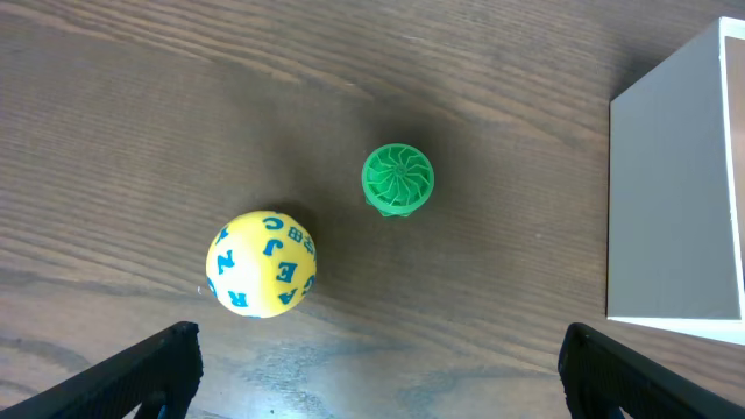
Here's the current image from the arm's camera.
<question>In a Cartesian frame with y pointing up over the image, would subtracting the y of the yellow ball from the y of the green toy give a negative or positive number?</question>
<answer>positive</answer>
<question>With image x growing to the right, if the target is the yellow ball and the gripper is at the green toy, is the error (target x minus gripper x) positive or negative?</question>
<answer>negative</answer>
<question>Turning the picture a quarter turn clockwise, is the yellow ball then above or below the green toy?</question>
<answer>above</answer>
